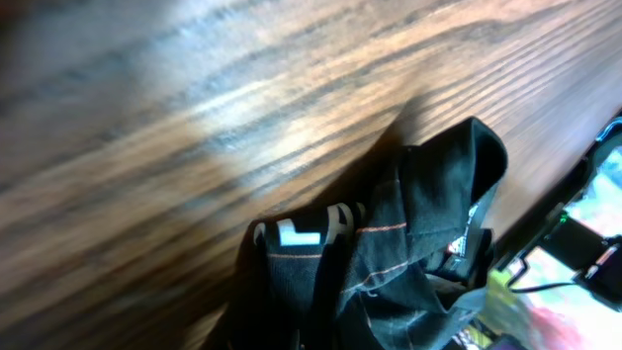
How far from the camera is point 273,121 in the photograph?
0.171ft

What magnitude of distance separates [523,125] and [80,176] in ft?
0.57

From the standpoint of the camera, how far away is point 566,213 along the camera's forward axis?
45.3 centimetres

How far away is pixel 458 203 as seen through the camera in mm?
72

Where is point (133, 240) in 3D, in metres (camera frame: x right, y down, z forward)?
(-0.027, 0.010, 0.049)

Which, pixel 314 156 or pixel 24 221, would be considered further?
pixel 314 156

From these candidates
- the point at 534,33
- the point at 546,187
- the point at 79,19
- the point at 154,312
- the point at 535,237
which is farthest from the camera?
the point at 535,237

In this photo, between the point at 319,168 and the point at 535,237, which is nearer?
the point at 319,168

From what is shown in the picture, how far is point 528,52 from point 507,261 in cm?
43.8

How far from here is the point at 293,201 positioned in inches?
2.72

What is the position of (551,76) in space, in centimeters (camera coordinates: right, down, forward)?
(10.1, -4.1, 13.3)

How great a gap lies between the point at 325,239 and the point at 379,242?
0.01 meters

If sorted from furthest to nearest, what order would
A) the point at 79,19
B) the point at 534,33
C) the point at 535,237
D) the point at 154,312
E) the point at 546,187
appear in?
the point at 535,237, the point at 546,187, the point at 534,33, the point at 154,312, the point at 79,19

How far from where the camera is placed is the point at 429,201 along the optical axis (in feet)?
0.23

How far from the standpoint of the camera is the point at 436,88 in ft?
0.26

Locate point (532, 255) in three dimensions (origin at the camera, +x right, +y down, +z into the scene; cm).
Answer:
(32.1, 11.7, 45.9)

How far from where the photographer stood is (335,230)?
0.240 feet

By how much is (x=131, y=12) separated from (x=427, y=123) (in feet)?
0.24

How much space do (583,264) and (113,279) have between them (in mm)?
538

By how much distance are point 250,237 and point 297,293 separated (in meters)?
0.01

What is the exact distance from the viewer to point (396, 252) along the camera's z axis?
7.1 centimetres

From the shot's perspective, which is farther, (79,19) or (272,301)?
(272,301)

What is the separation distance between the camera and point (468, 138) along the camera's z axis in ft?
0.24
